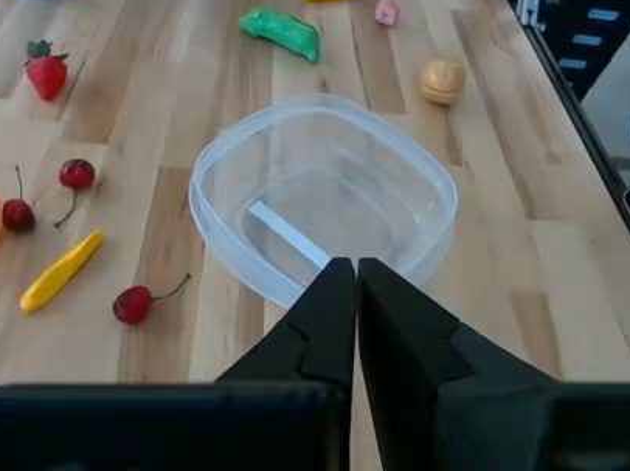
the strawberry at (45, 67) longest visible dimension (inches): 2.0
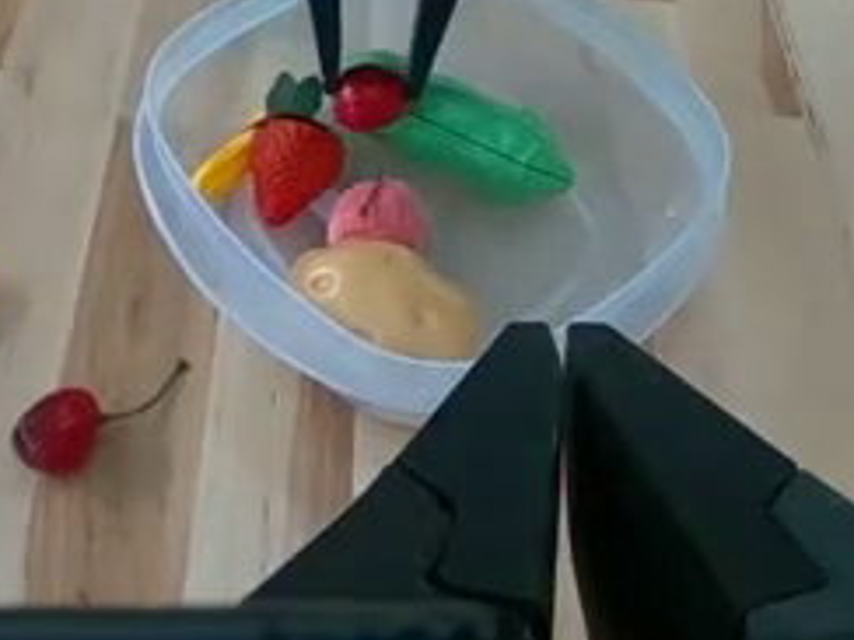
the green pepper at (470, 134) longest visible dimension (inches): 2.4
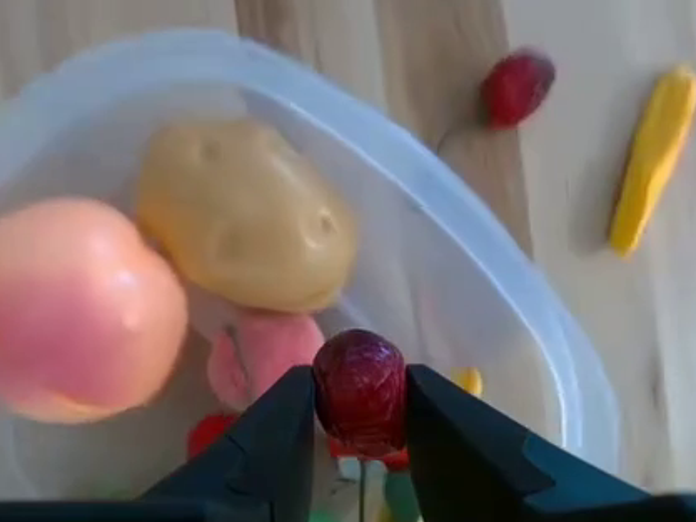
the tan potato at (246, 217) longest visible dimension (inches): 2.2
